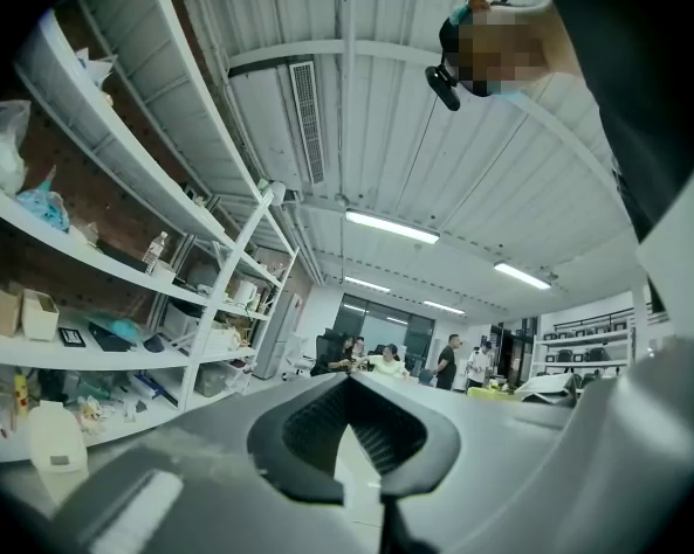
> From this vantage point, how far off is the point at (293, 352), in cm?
Maybe 286 centimeters.
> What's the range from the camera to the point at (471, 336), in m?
5.16 meters from the camera.
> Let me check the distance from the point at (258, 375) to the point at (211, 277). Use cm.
approx 180 centimeters
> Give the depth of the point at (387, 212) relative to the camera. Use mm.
2387 millimeters.
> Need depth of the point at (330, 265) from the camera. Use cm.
The point at (330, 265) sits about 467 centimeters away.
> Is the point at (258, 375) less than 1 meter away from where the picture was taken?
No
